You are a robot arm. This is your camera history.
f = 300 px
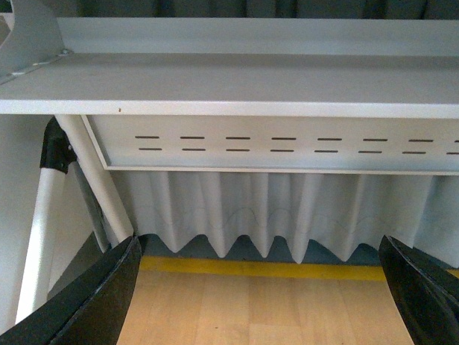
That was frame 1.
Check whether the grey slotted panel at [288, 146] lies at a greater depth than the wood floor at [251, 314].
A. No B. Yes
A
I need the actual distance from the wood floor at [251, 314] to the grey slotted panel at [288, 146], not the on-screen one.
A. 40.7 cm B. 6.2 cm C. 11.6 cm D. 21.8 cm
A
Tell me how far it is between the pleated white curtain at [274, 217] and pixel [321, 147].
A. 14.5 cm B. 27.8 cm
B
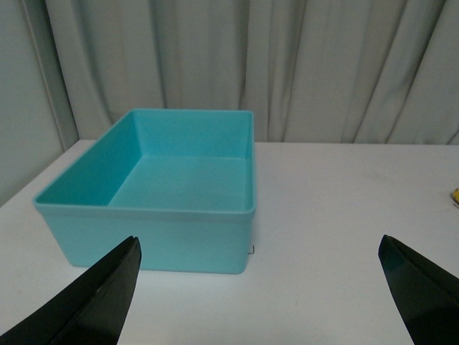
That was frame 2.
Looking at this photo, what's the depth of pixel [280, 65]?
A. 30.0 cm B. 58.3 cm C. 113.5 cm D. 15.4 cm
B
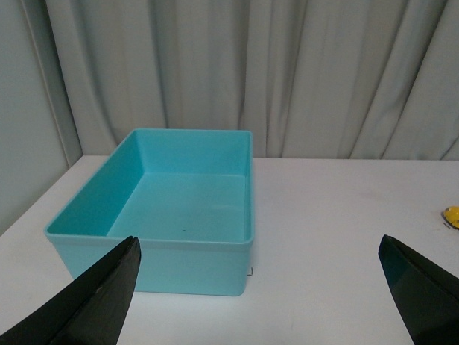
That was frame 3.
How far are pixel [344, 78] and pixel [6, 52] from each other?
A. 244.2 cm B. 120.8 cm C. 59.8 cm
C
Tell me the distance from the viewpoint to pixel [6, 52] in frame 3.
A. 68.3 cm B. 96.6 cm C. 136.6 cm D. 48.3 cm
D
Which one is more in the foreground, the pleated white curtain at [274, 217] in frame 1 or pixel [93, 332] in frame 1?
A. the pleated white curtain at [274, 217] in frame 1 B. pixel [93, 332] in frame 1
B
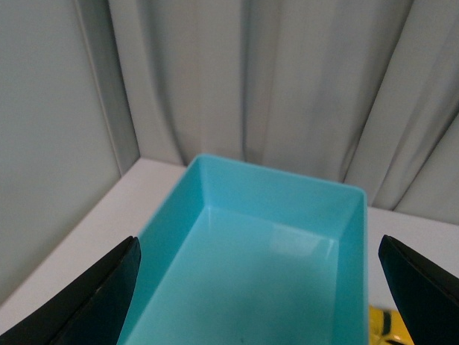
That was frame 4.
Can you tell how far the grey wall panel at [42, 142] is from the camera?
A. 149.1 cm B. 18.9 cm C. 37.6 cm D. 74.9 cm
C
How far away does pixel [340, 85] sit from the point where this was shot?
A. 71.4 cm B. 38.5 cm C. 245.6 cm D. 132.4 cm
B
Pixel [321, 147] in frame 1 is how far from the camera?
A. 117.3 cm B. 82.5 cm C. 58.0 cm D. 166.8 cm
C
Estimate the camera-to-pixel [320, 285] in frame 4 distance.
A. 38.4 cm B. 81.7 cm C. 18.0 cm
A
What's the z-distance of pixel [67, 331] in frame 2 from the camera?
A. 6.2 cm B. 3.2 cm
A
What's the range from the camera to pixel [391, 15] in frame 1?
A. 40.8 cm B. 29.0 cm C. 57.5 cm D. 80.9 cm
C
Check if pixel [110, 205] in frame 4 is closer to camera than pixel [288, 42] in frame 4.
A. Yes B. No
B
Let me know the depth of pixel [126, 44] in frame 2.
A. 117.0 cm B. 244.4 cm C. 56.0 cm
C
